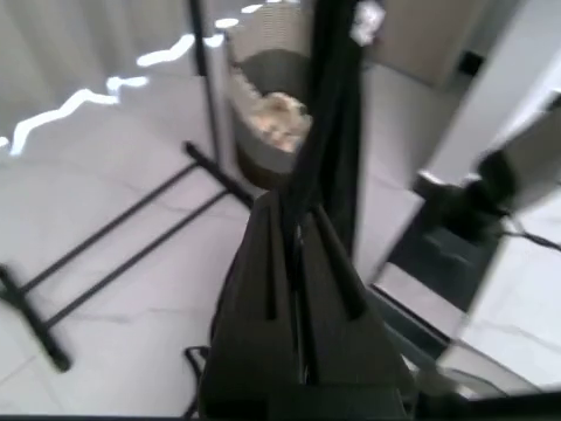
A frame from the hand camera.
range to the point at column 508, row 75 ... 955 mm
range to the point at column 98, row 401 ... 914 mm
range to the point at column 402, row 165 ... 1455 mm
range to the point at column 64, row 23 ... 1274 mm
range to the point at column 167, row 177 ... 1338 mm
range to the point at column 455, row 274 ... 625 mm
